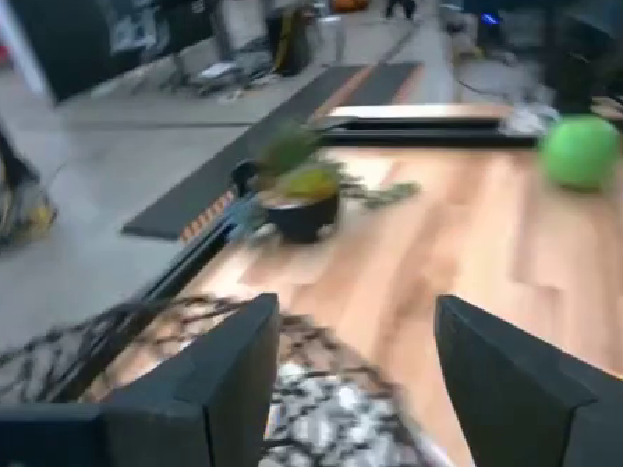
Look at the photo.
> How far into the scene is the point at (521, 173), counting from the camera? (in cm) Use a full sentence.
The distance from the camera to the point at (521, 173) is 61.4 cm.
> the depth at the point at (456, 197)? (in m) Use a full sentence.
Seen from the camera, the point at (456, 197) lies at a depth of 0.592 m.
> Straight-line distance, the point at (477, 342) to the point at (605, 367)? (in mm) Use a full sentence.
The real-world distance between the point at (477, 342) and the point at (605, 367) is approximately 332 mm.
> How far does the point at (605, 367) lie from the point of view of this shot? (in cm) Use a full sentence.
The z-distance from the camera to the point at (605, 367) is 33.8 cm.
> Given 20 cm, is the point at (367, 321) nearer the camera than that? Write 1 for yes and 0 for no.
0
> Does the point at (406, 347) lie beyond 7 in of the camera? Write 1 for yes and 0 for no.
1
